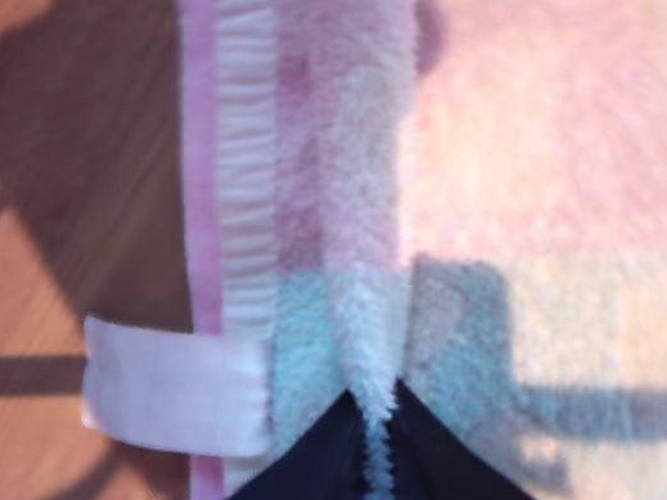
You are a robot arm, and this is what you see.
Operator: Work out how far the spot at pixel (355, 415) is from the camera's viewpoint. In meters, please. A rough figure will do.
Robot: Roughly 0.11 meters.
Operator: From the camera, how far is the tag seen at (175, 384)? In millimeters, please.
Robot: Roughly 149 millimeters.
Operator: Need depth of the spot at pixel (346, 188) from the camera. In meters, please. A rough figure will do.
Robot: Roughly 0.14 meters.
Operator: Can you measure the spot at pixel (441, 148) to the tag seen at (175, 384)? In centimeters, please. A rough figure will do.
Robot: Roughly 9 centimeters.
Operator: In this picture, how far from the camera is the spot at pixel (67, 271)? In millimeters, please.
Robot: Roughly 151 millimeters.
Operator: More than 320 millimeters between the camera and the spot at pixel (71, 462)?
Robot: No.
